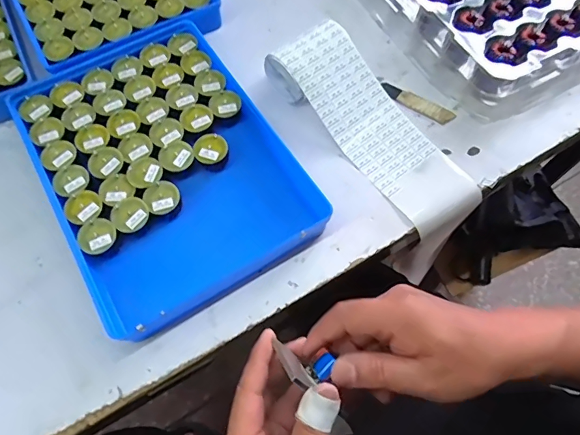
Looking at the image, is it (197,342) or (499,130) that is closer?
(197,342)

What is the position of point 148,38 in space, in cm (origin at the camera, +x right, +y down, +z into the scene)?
(-17.1, -21.7, 51.9)

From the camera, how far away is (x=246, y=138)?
0.480 m

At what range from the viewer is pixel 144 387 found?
383mm

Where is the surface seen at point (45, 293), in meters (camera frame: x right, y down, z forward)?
(-0.240, 0.075, 0.423)

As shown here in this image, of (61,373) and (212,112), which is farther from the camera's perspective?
(212,112)

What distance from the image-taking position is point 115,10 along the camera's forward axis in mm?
544

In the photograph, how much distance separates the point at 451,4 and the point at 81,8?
45.7 cm

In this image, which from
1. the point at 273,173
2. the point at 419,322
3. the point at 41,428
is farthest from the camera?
the point at 273,173

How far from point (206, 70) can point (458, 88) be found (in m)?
0.304

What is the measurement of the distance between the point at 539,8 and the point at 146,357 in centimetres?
57.5

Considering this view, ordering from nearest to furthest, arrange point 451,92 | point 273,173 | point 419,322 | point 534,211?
point 419,322, point 273,173, point 451,92, point 534,211

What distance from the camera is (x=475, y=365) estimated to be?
282 mm

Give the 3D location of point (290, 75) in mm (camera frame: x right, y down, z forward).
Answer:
(1, -157, 477)

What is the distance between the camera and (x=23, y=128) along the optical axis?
464mm

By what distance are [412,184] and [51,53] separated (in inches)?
17.81

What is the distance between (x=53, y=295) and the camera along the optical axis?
0.422 meters

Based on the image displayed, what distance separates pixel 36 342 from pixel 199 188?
0.697 ft

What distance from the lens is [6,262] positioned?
435 millimetres

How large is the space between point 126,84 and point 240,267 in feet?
0.816

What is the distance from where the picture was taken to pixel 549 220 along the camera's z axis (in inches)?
28.98

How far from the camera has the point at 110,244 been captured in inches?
16.15

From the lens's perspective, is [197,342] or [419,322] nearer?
[419,322]
